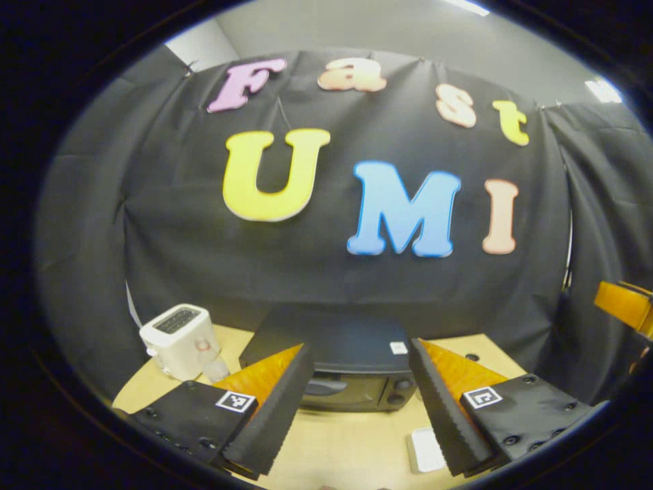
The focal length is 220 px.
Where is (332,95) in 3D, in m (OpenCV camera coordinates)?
(-0.001, -0.624, 0.624)

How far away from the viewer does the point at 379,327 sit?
1.491 feet

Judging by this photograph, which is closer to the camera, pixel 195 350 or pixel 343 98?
pixel 195 350

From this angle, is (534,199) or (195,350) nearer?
(195,350)

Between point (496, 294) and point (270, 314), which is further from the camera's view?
point (496, 294)

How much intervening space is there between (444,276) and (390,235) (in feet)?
0.904

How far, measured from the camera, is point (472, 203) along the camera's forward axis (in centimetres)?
62.5

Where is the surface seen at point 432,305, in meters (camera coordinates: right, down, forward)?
(0.388, 0.256, 0.704)

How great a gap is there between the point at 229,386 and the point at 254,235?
2.071 feet

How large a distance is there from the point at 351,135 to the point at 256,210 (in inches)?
16.11

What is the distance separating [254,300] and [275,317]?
0.866ft

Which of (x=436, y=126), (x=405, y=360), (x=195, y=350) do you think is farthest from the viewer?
(x=436, y=126)

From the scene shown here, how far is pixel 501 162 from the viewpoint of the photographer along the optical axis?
0.580 meters

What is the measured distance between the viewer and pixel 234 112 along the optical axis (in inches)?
25.62

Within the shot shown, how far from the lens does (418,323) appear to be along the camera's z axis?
717mm

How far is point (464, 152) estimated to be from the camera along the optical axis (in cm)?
58.3

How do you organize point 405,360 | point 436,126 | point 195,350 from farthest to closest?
point 436,126
point 195,350
point 405,360

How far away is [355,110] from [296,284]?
0.718m

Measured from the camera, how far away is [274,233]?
0.672m

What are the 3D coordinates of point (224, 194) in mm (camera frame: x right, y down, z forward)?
(-347, -191, 656)

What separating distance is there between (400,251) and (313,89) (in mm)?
763

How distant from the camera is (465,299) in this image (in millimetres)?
690

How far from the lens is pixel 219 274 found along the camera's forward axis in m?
0.701
